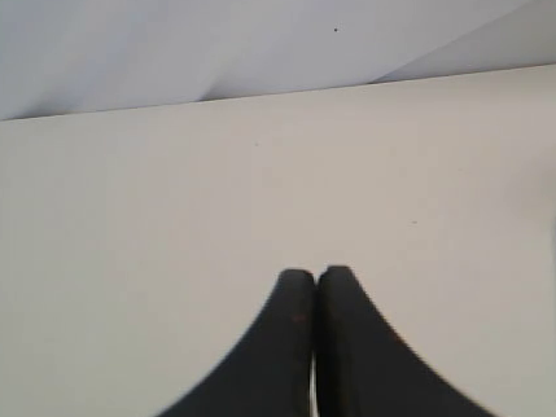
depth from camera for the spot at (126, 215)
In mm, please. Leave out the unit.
542
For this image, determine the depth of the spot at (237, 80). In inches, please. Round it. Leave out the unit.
28
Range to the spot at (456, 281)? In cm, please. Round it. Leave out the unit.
41
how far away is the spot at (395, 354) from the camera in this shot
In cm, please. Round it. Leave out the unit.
9
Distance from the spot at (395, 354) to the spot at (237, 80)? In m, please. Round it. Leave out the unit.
0.65
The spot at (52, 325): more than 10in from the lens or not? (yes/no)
yes
